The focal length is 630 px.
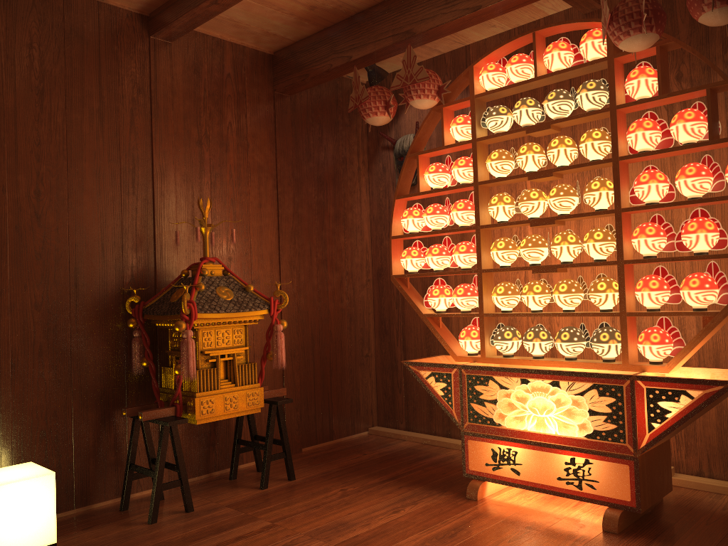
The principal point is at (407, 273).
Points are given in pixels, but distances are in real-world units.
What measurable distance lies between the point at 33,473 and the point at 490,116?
2.54m

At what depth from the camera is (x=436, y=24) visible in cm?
309

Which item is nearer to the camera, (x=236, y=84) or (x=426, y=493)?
(x=426, y=493)

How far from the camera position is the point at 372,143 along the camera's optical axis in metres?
4.55

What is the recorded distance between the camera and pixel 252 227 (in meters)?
3.80

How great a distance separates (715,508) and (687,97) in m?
1.75

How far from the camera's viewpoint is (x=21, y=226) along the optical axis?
2.88 metres

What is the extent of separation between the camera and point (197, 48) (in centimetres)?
359

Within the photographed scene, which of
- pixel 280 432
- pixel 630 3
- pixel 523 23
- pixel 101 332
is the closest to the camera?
pixel 630 3

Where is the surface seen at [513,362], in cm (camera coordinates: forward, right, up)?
(302, 51, -43)

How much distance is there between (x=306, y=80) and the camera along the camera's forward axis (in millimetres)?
3788

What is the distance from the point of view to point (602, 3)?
245 cm

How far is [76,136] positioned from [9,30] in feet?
1.72

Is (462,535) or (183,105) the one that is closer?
(462,535)

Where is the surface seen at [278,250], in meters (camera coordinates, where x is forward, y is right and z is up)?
(3.94, -0.81, 0.14)

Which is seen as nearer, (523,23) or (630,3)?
(630,3)

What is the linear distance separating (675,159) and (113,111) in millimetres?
2851

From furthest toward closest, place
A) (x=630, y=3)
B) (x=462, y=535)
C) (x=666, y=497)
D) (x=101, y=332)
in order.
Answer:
(x=101, y=332)
(x=666, y=497)
(x=462, y=535)
(x=630, y=3)

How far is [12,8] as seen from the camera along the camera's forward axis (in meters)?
2.89

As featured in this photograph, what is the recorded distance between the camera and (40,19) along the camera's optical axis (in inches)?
117

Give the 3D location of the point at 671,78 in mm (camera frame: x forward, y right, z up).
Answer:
(3135, 1314, 970)

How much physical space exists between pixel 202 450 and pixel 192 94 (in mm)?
1993

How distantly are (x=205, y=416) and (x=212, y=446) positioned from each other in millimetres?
656
